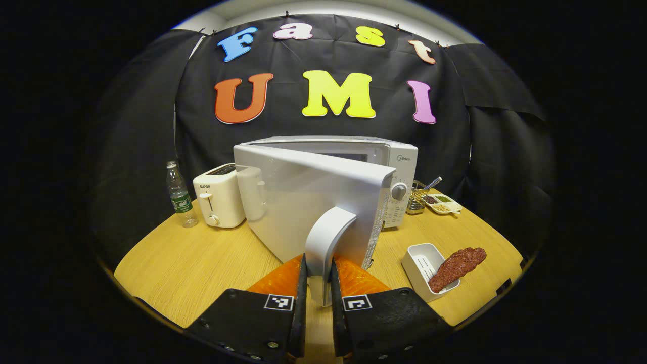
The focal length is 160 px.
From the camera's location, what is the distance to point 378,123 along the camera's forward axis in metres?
0.671

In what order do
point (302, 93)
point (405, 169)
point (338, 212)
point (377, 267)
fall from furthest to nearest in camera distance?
point (302, 93) > point (405, 169) > point (377, 267) > point (338, 212)

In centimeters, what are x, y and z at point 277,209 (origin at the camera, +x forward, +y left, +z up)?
(19.6, 5.6, -3.6)

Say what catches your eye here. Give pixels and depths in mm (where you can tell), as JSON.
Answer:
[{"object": "plastic water bottle", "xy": [177, 194]}, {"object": "white door handle", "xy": [325, 237], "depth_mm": 106}, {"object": "small white tray", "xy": [421, 260], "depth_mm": 253}, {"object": "white toaster", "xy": [218, 202], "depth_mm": 339}, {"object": "desk", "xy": [202, 263], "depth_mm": 235}, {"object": "microwave", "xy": [354, 167], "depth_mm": 114}]

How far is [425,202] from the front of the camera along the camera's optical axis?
0.480 meters

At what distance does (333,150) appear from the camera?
1.044ft

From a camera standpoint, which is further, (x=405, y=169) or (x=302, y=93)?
(x=302, y=93)

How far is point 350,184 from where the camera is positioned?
0.113 metres

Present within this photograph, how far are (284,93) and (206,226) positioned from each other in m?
0.663

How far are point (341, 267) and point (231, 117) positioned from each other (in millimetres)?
771

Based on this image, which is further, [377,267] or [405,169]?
[405,169]

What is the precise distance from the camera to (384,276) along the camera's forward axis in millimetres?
238

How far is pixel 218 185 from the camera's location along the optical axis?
0.328m

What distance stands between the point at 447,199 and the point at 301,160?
0.612m

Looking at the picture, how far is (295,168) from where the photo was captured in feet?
0.492

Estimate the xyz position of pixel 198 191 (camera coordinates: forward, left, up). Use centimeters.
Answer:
(32.4, 31.6, -2.1)

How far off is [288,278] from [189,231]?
17.01 inches

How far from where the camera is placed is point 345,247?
0.429 ft
